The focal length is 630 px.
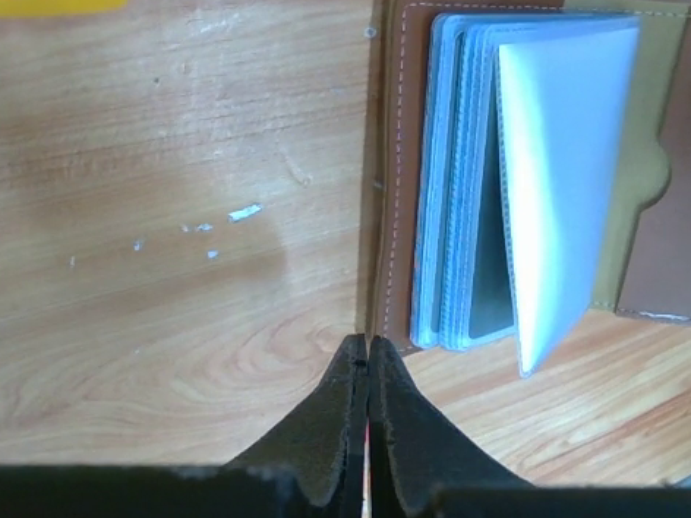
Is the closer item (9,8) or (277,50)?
(9,8)

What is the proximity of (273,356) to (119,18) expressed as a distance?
0.095 meters

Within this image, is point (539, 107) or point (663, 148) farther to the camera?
point (663, 148)

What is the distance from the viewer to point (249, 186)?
0.517ft

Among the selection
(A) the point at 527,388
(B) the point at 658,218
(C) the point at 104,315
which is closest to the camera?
(C) the point at 104,315

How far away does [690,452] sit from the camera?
32.7 cm

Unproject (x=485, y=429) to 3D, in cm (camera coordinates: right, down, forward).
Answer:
(5.4, 6.6, 23.9)

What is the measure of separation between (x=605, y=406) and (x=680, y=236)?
0.102 m

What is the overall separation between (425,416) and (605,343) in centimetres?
18.4

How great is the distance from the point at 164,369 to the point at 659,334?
0.212m

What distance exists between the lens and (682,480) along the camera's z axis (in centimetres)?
33.7

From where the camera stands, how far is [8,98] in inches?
5.03

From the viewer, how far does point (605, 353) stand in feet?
0.838

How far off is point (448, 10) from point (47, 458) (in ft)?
0.499

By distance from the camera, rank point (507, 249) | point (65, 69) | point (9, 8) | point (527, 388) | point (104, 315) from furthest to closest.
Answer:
point (527, 388), point (507, 249), point (104, 315), point (65, 69), point (9, 8)

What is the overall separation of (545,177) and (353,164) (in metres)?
0.054

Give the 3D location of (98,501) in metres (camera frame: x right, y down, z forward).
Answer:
(-0.013, 0.012, 0.032)

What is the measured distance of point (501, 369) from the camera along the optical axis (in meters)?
0.229

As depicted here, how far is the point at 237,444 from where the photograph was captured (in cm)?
18.7

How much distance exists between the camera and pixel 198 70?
0.466 ft

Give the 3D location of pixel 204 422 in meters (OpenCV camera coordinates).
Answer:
(-0.039, 0.046, 0.178)

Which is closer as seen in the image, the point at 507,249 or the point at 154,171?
the point at 154,171

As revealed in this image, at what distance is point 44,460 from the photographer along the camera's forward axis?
161 millimetres
